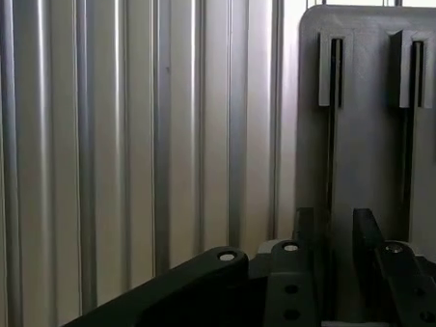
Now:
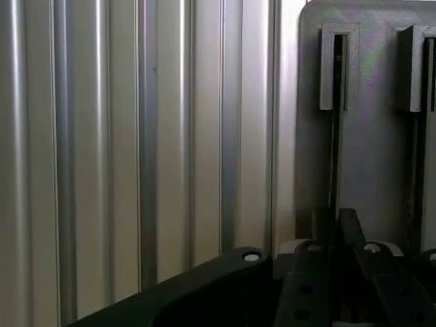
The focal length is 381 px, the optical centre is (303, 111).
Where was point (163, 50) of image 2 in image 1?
[176, 52]
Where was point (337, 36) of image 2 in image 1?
[333, 40]
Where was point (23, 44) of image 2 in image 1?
[48, 47]
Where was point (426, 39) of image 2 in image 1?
[414, 42]
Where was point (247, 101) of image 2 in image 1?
[252, 99]
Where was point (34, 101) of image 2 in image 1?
[58, 99]
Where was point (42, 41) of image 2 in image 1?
[66, 45]
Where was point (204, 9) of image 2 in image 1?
[213, 15]
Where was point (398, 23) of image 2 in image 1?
[390, 28]
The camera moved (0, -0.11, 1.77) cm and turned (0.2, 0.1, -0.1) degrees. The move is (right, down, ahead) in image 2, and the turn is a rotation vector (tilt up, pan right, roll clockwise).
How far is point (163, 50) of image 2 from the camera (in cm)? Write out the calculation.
Match in image 1: (176, 52)
Lens distortion: small
With the camera's turn undone = (176, 52) rotated by (-0.2, -0.1, 0.1) degrees = (175, 53)
Shift in x = 175 - 163 = 12 px
Pixels from centre = 175 - 303 = -128 px
Depth = (focal length * move right - pixels from centre * move ahead) / shift = (381 * 0 - (-128) * 1.77) / 12 = (0 - (-226.56)) / 12 = 226.56 / 12 = 18.9 cm
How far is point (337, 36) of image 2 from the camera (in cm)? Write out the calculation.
Match in image 1: (333, 40)
Lens distortion: small
With the camera's turn undone = (333, 40) rotated by (-0.2, -0.1, 0.1) degrees = (332, 41)
Shift in x = 332 - 337 = -5 px, too small to triangulate
Estimated depth ~ 15.4 cm
